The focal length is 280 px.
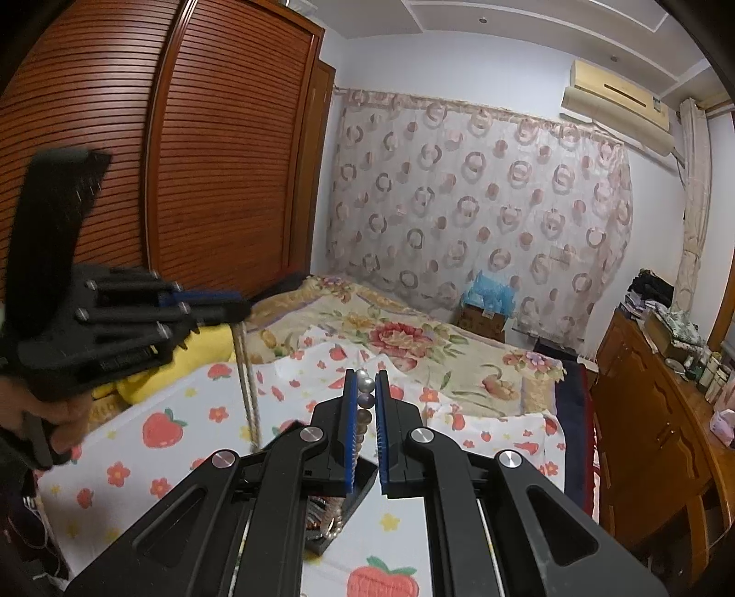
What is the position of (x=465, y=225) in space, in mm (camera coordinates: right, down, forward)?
(691, -588, 1831)

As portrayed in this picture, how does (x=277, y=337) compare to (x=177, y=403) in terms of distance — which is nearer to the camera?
(x=177, y=403)

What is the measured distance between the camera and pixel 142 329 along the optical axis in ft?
0.330

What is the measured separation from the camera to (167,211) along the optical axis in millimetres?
714

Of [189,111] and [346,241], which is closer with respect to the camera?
[189,111]

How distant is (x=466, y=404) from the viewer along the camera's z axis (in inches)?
34.39

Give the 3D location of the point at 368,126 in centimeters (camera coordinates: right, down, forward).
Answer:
(1.8, -140.5, 184.3)

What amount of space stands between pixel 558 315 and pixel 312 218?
2038 millimetres

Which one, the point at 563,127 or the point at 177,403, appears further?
the point at 563,127

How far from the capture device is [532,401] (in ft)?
2.981

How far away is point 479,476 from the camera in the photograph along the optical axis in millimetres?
66

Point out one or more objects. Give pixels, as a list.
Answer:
- pearl necklace (365, 400)

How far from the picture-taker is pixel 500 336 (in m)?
1.815

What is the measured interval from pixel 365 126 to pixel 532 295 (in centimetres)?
175.7

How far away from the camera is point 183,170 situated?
704 millimetres

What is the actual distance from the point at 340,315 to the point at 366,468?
3.317 feet

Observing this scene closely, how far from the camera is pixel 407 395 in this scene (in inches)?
33.52

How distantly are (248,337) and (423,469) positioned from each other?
97.7cm
